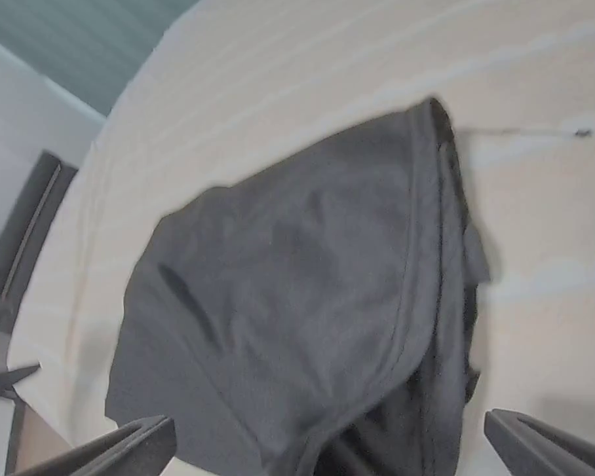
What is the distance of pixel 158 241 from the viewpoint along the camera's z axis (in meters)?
0.342

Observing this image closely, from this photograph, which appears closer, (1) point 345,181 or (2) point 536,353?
(2) point 536,353

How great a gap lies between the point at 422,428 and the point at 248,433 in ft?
0.306

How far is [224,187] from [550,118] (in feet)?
0.811

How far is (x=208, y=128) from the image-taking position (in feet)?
1.395

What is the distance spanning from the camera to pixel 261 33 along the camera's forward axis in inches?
19.03

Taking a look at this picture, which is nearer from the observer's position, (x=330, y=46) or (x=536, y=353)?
(x=536, y=353)

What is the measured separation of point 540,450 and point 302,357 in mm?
116

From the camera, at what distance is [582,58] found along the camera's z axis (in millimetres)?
149

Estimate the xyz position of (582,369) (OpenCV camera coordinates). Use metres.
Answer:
(0.110, 0.051, 0.101)

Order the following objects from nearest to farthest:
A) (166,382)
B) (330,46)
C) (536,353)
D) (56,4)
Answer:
1. (536,353)
2. (166,382)
3. (330,46)
4. (56,4)

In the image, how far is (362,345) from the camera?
0.461 ft

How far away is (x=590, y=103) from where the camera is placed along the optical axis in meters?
0.138

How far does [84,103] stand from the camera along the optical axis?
2214 mm

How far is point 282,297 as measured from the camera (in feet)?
0.630

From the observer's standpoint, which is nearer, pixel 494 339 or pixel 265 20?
pixel 494 339

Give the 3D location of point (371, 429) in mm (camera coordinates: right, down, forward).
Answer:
(28, 75, 119)

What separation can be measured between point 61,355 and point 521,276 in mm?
578

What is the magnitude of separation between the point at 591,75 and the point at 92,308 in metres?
0.569

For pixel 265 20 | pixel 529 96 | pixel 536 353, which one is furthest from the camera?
pixel 265 20

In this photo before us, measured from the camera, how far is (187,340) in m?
0.231

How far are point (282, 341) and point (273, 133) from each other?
208 millimetres

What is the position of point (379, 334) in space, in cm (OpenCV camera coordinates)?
(3.4, 4.1, 13.8)
